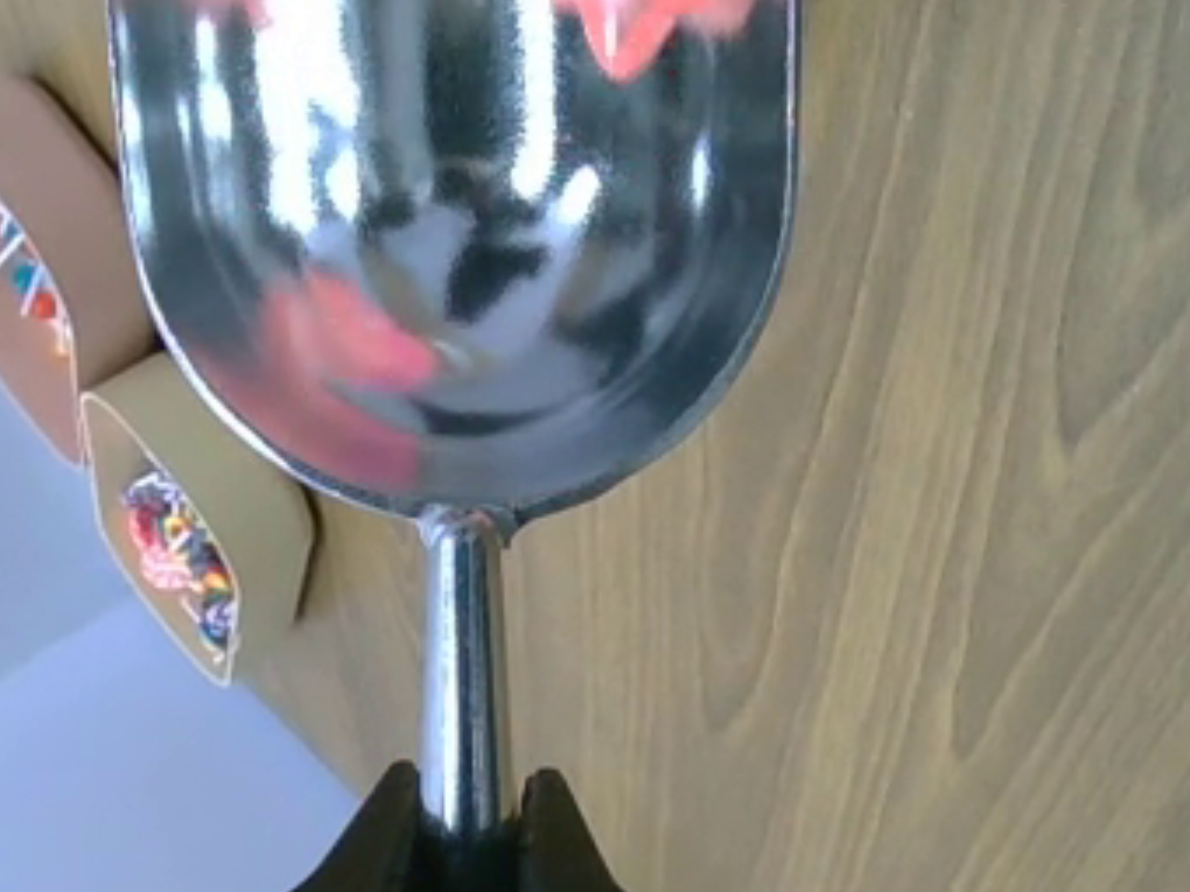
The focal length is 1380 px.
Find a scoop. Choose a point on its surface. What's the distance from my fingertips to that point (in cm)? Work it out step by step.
Where the fingertips would meet: at (478, 791), depth ~ 14.9 cm
Scoop: at (453, 40), depth ~ 11.0 cm
Forward = object depth - fingertip depth = 11.0 - 14.9 = -3.9 cm
Right of the fingertips ~ 0.0 cm
Down from the fingertips ~ -6.5 cm
Total distance = sqrt(forward**2 + right**2 + down**2) = sqrt((-3.9)**2 + 0.0**2 + (-6.5)**2) = 7.6 cm
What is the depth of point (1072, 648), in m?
0.259
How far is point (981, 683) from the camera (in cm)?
28.6
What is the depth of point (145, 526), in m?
0.648
